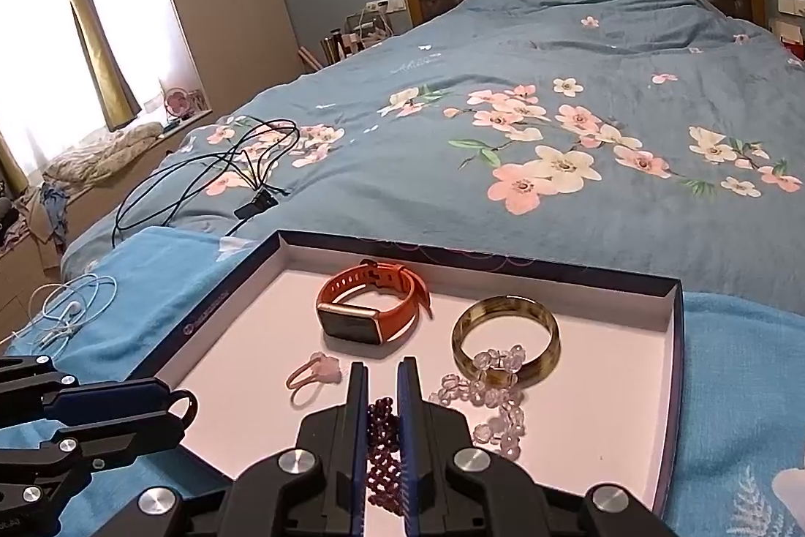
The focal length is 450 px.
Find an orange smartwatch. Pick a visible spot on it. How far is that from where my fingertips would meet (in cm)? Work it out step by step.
Where the fingertips would meet: pixel (382, 389), depth ~ 12.9 cm
Orange smartwatch: pixel (362, 325), depth ~ 26.6 cm
Ahead = object depth - fingertip depth = 26.6 - 12.9 = 13.7 cm
Right of the fingertips ~ -1.1 cm
Down from the fingertips ~ -0.1 cm
Total distance = sqrt(ahead**2 + right**2 + down**2) = sqrt(13.7**2 + (-1.1)**2 + (-0.1)**2) = 13.7 cm
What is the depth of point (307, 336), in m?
0.29
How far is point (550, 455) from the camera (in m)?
0.19
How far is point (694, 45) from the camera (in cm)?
105.0
